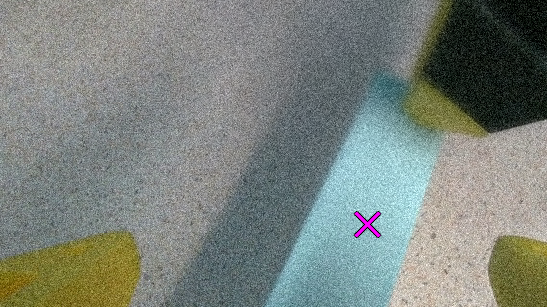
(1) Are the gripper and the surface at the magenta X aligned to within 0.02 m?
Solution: no
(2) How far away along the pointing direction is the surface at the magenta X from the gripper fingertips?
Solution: 0.052 m
